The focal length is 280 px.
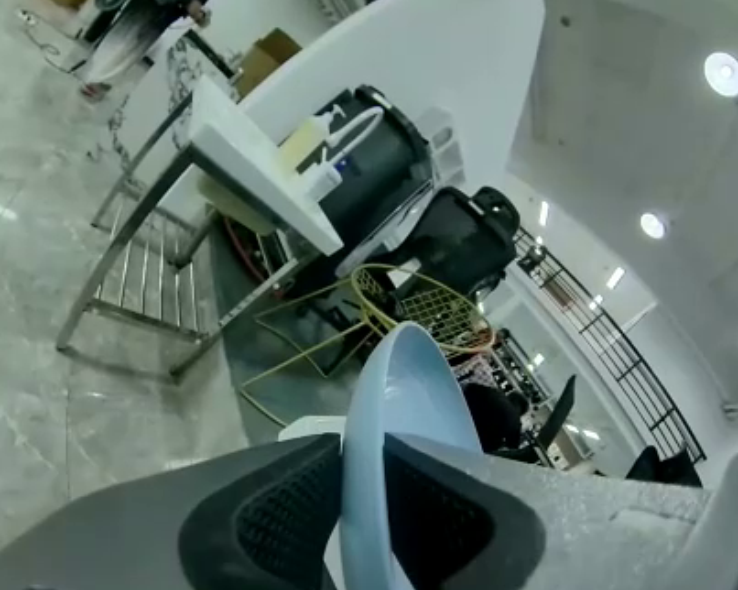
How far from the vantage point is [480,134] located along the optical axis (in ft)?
8.874

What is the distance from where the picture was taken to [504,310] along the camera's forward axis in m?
5.244

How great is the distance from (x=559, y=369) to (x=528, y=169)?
4452mm

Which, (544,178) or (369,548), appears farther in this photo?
(544,178)

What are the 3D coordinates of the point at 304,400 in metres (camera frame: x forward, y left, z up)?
(0.971, 0.235, -0.392)

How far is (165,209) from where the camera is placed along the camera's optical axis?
108.4 cm

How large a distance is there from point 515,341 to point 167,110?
5.864 metres

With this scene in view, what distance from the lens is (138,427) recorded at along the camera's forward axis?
2.053ft

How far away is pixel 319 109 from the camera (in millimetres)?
1207

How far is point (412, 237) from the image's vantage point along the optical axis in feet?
4.356

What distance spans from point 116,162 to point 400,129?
4.779 ft

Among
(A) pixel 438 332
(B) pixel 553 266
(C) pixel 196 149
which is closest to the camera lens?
(C) pixel 196 149

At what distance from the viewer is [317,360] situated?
123.5cm

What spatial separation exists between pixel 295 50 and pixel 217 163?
6.754ft

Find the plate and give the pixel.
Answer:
(365, 497)

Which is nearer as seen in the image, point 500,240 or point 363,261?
point 500,240

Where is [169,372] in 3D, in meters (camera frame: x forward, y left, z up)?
(0.841, 0.716, -0.284)

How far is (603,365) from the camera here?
12.935 feet
